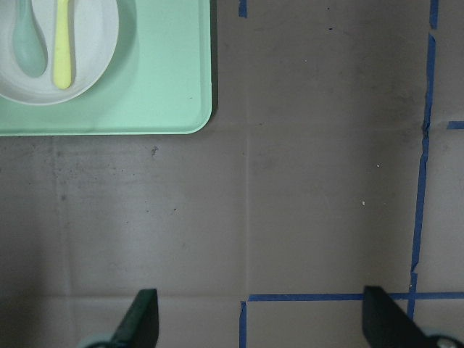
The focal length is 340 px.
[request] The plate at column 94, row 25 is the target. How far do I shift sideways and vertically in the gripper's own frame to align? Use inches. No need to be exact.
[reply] Shift 7 inches left and 8 inches up.
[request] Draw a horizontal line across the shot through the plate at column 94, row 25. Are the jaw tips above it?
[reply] No.
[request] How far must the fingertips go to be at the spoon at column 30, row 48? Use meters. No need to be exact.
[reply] Roughly 0.42 meters.
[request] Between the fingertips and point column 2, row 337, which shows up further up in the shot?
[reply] In the shot, the fingertips appear further up.
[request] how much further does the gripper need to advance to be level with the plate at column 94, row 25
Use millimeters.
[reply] That'd be 270 millimeters.
